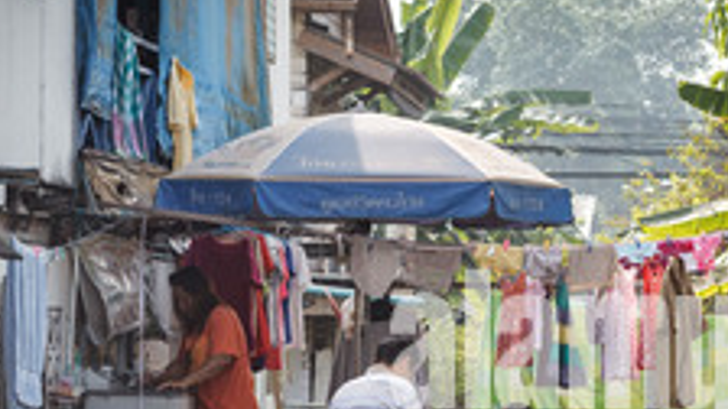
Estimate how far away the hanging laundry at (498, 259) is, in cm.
1268.8
